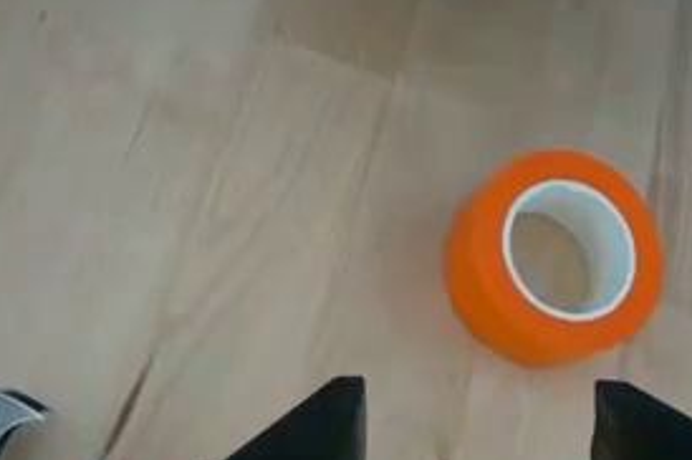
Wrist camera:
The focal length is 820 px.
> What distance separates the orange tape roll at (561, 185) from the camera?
9.5 in
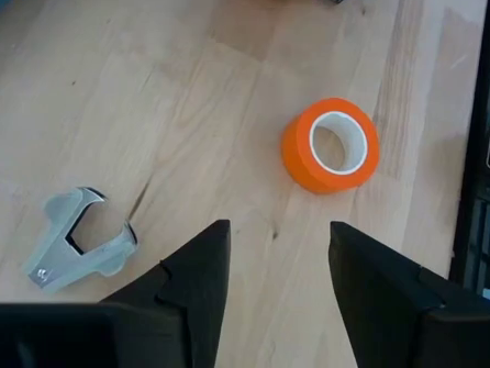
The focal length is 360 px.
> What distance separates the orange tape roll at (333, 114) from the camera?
9.2 in
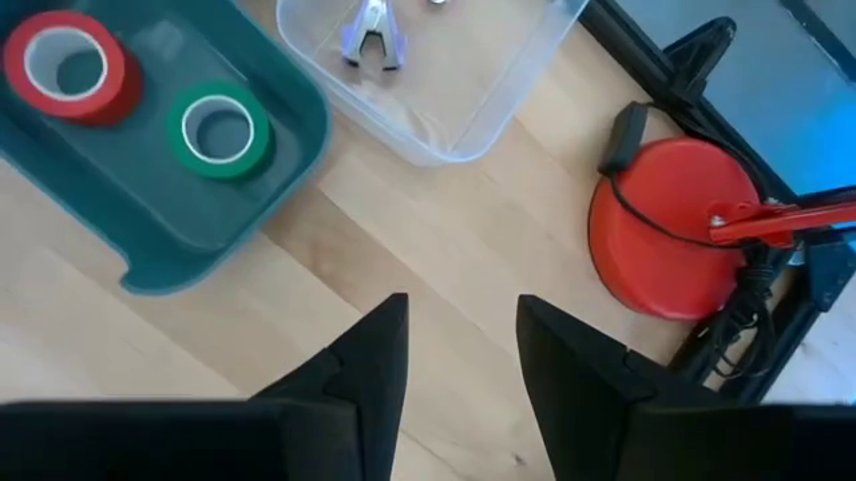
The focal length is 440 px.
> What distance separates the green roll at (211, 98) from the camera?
10.7 in
